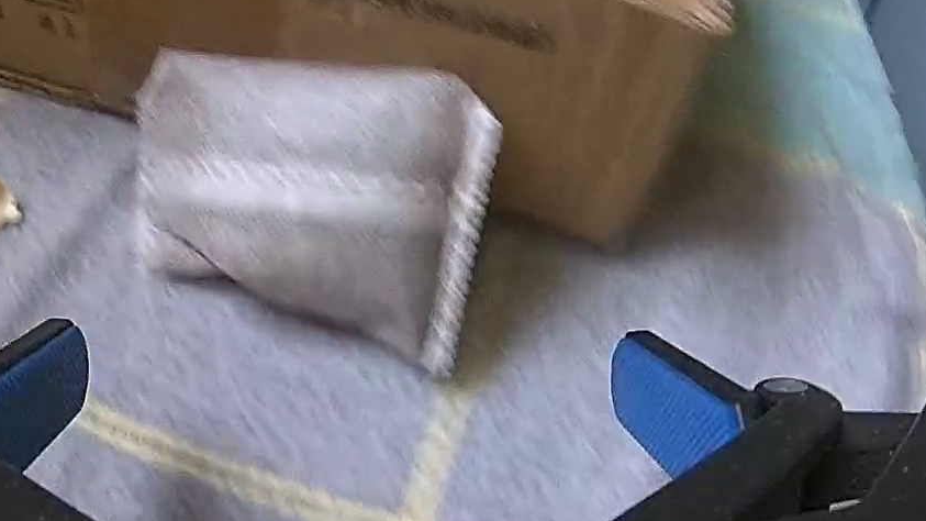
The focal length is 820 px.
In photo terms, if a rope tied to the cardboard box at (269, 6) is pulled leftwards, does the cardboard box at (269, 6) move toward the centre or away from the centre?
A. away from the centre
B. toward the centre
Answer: A. away from the centre
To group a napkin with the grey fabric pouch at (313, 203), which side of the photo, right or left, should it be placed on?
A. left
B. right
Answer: A. left
